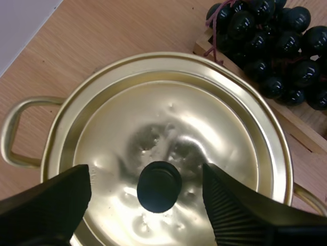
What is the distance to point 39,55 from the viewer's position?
217 mm

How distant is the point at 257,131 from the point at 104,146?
0.350ft

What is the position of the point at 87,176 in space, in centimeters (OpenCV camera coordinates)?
(-4.6, 3.2, 11.5)

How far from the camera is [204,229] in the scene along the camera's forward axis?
0.134m

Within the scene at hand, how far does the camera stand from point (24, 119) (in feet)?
0.714

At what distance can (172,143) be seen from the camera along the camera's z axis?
13.4 cm

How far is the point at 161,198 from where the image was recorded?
0.354ft

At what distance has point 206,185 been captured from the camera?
0.112m

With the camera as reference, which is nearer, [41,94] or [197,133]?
[197,133]

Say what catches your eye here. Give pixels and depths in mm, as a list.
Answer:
- black knob (159, 187): 108 mm

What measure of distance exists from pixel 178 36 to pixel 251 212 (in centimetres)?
19.1

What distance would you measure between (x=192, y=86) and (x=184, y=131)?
0.032 metres

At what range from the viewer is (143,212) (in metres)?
0.135

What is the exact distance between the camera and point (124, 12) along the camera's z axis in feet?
0.699

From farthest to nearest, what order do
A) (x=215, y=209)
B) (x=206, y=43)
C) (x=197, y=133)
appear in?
(x=206, y=43)
(x=197, y=133)
(x=215, y=209)

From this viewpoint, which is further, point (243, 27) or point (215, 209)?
point (243, 27)

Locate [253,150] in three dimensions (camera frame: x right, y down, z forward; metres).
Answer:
(0.059, 0.019, 0.135)

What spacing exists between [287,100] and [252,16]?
0.074 m
